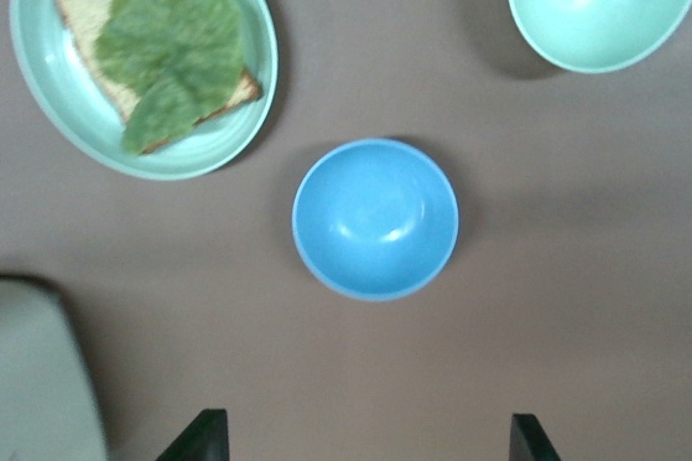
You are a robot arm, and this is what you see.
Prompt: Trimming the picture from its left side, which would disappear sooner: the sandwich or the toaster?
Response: The toaster.

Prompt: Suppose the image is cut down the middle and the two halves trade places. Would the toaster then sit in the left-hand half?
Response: No.

